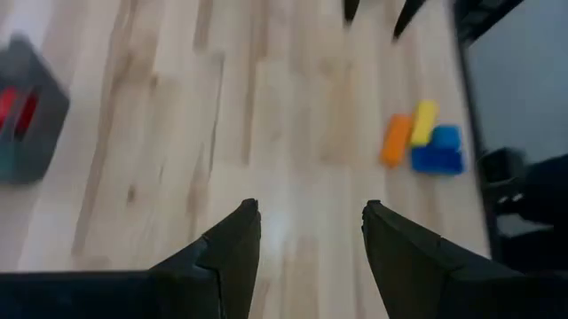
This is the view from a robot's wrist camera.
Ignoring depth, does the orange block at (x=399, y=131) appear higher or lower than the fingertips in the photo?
higher
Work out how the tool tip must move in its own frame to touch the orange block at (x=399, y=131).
right 0.141 m, down 0.038 m, forward 0.282 m
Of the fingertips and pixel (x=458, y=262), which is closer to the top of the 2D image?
the fingertips
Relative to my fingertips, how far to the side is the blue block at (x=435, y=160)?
right 0.182 m
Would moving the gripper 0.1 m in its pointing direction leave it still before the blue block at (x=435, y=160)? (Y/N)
Y
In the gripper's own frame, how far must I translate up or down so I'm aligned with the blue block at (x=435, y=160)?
down 0.070 m
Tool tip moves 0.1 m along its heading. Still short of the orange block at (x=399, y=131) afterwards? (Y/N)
Y
